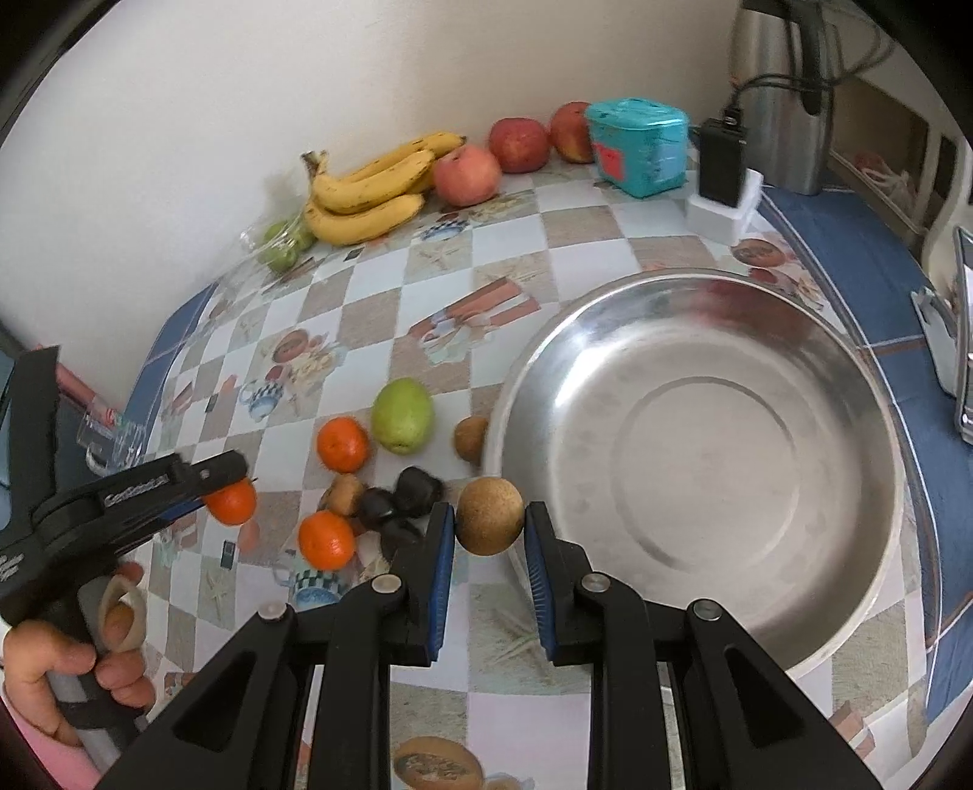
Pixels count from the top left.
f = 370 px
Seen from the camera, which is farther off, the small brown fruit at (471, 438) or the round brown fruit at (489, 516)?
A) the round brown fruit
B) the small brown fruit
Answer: B
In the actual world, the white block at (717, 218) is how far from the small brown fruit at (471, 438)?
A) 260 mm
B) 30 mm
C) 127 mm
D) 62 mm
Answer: A
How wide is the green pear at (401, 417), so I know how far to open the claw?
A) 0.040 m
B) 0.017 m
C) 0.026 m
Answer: A
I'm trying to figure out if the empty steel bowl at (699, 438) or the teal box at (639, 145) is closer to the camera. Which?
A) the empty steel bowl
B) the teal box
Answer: A
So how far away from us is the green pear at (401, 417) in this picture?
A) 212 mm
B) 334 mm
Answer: A
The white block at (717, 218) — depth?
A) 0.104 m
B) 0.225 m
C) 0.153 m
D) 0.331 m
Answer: B
